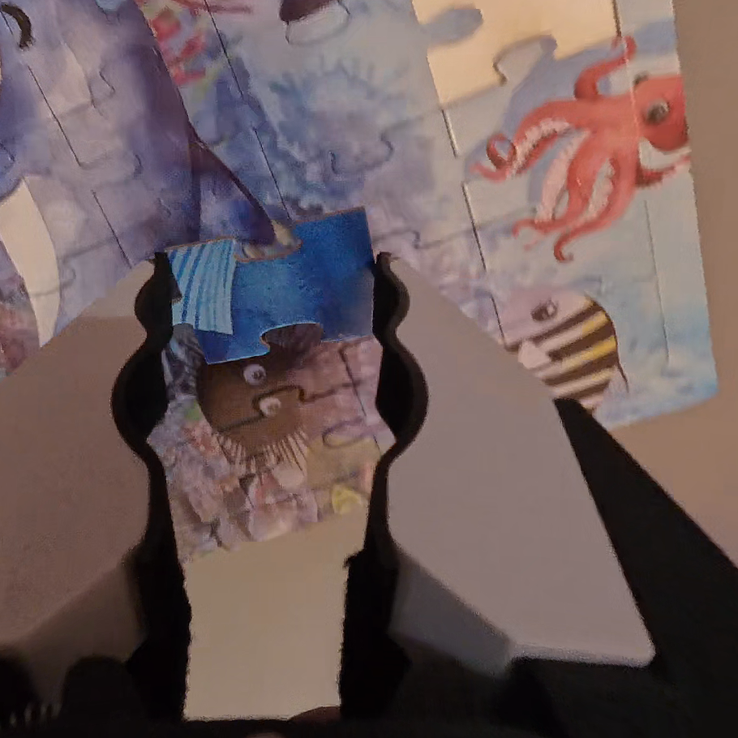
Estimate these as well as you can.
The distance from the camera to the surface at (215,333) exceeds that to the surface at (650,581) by 8.4 cm.
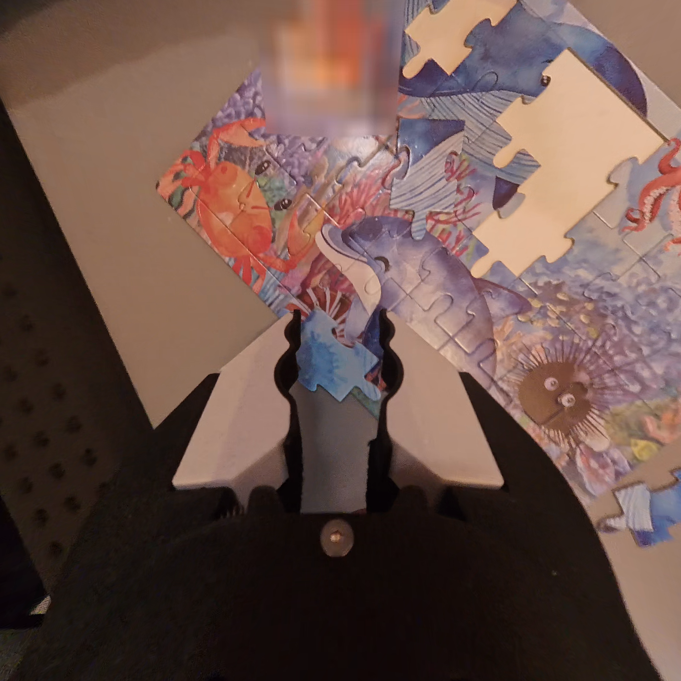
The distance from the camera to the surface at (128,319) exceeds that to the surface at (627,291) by 3.3 cm.
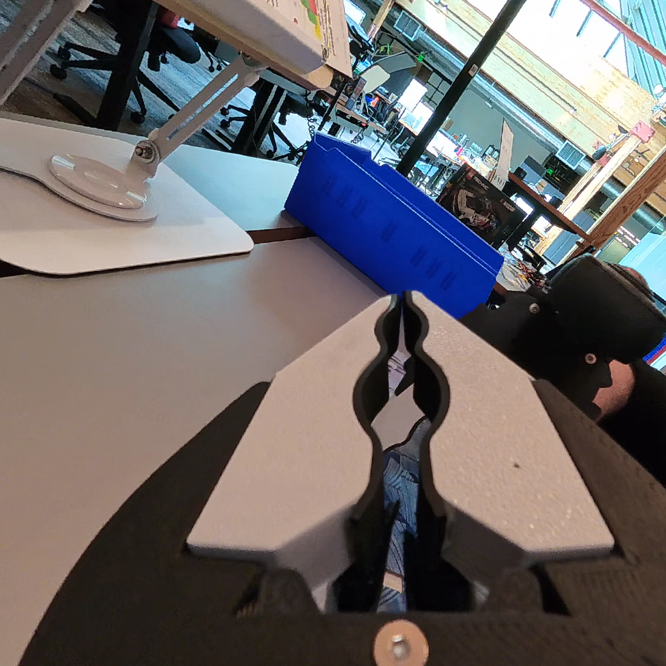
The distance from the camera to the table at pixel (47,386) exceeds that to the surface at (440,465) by 14.9 cm.
